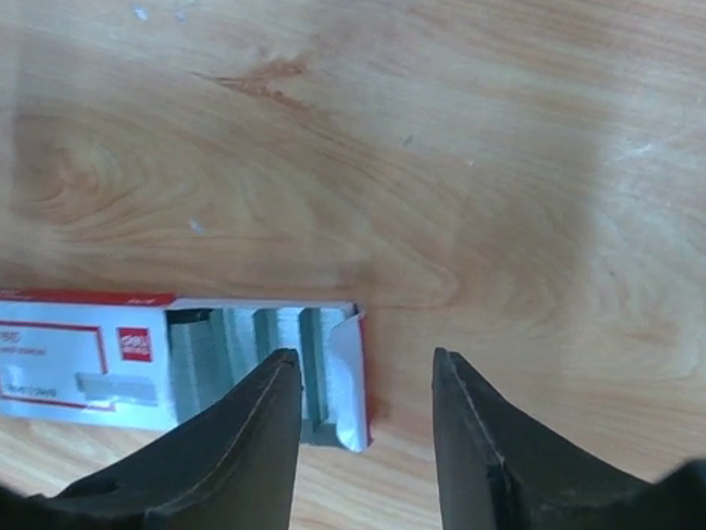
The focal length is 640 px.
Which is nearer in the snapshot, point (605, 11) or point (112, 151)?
point (605, 11)

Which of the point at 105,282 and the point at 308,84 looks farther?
the point at 105,282

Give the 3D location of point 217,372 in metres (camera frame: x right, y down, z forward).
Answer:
(-0.037, 0.030, 0.176)

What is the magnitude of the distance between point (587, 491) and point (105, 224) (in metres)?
0.152

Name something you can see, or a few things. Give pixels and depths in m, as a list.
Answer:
- carton (82, 362): 0.183 m

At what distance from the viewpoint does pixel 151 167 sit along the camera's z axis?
17.2 centimetres

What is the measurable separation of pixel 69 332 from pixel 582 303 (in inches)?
5.45

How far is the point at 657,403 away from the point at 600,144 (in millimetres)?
65

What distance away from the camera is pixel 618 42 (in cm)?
13.4

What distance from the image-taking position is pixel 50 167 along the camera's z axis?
181 mm

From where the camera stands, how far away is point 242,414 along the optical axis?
10.2 cm

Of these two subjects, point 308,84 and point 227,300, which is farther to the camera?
point 227,300

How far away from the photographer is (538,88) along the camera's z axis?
0.141 meters

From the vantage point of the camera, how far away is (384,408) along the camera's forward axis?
0.572ft

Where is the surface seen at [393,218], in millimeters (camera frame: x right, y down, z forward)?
(10, -11, 158)

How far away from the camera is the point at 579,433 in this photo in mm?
161

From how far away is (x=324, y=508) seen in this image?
190 mm

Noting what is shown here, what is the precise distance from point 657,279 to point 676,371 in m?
0.024
